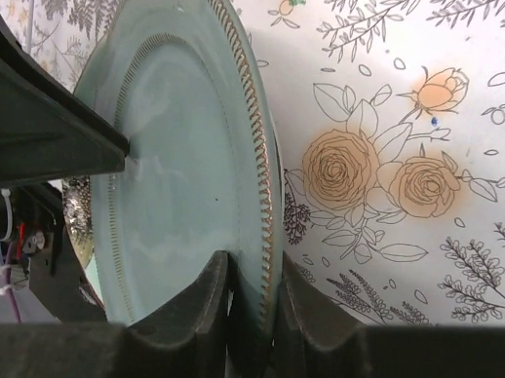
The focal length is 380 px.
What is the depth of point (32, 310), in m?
0.431
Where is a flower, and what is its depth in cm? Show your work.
Position in the image: (340, 162)
Edges: (333, 209), (345, 131)
Size in the image = √((345 - 333)² + (209 - 131)²) = 79 px
Physical size ≈ 3.8 cm
Distance from the camera = focal length × physical size / size in the image = 380 × 3.8 / 79 = 18.3 cm
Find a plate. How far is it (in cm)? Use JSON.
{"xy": [172, 77], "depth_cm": 18.7}
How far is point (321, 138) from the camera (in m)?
0.190
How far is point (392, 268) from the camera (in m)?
0.175
